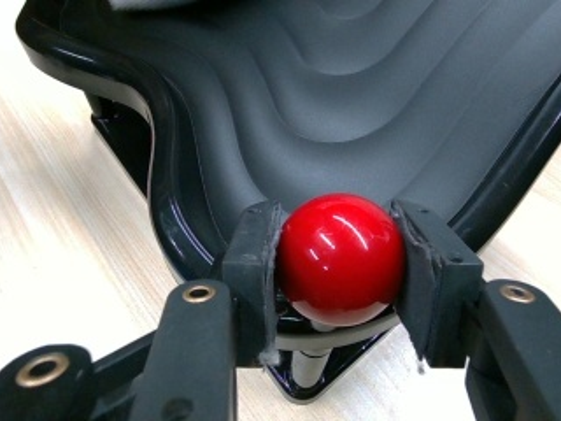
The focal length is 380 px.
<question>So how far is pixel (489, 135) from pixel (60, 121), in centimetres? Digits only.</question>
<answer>32.5</answer>
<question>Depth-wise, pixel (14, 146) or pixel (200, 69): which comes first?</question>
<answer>pixel (200, 69)</answer>
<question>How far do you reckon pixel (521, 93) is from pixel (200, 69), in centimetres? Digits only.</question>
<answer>15.7</answer>
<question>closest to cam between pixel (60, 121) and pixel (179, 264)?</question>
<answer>pixel (179, 264)</answer>
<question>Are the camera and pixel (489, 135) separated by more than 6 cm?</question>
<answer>yes</answer>
